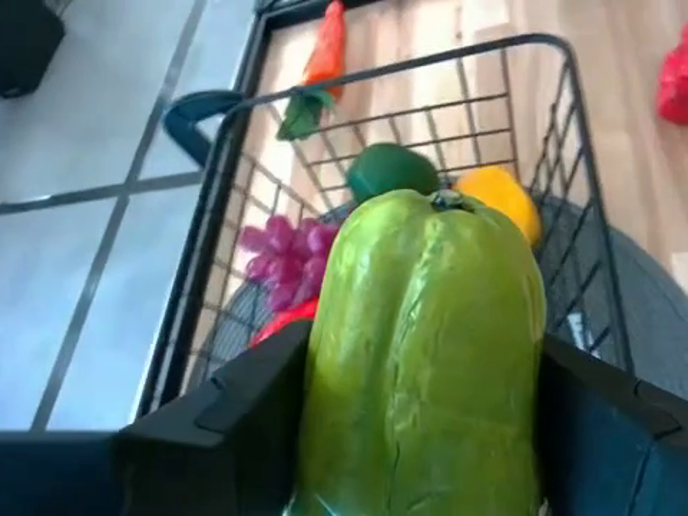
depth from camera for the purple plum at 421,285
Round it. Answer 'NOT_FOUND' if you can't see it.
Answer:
NOT_FOUND
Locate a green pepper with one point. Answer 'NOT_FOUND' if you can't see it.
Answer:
424,357
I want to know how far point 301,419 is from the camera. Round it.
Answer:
0.09 m
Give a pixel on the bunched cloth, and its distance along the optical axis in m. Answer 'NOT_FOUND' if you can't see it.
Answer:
NOT_FOUND
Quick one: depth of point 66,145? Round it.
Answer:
2.37 m
